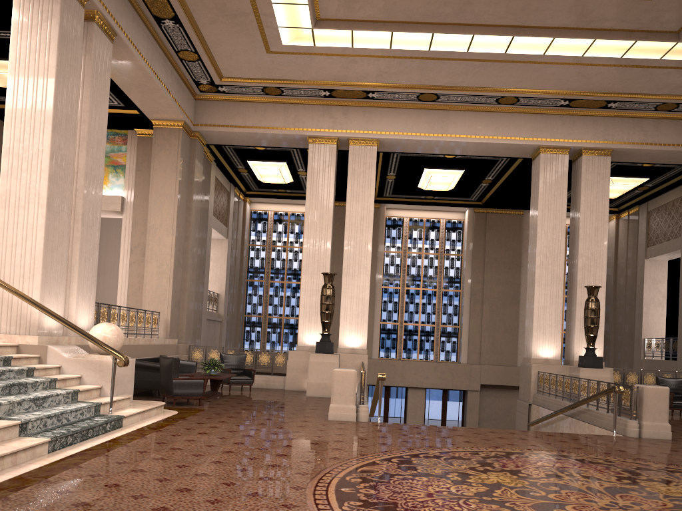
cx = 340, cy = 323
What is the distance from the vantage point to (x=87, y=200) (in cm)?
955

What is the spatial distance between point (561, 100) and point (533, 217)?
111 inches

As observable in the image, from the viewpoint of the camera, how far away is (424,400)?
20983mm

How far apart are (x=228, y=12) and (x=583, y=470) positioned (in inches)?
393

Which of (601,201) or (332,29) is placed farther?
(601,201)

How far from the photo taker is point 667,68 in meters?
12.3

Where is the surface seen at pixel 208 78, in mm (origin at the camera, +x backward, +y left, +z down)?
(-13739, 3111, -5718)

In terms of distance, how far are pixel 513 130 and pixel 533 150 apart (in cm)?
85

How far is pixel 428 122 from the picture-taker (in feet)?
47.7

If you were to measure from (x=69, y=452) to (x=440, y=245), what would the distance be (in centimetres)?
1784

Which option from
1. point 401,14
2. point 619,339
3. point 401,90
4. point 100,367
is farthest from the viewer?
point 619,339

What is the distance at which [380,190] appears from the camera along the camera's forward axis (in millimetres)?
20152

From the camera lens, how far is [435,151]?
50.3ft

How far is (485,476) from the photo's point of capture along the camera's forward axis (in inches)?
226

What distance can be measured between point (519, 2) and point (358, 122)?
16.5 feet

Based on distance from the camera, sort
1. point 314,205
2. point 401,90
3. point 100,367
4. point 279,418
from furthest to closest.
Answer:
point 314,205, point 401,90, point 279,418, point 100,367

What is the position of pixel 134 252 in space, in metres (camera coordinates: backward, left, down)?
(-14.80, 5.20, -1.77)

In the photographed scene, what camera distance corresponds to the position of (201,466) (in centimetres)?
552

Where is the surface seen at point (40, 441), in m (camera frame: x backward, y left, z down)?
(-5.52, 2.83, 1.12)

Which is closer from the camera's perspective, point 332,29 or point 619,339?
point 332,29

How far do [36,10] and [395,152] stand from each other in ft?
30.4

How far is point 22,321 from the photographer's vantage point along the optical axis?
827cm

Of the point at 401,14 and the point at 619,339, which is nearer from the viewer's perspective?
the point at 401,14
